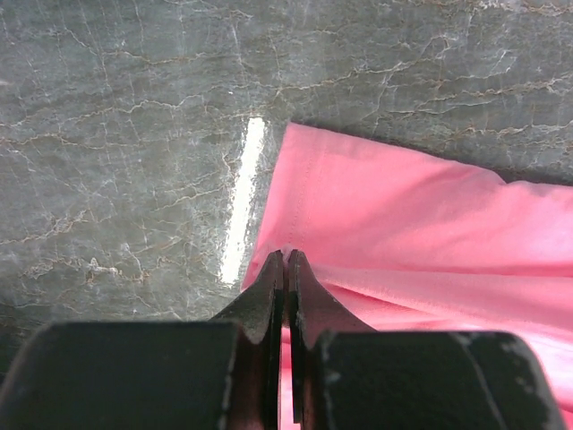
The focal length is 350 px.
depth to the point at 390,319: 22 cm.
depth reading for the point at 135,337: 3 cm.
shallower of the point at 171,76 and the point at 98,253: The point at 171,76.
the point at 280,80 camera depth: 19 cm.
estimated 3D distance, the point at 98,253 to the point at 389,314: 19 cm.
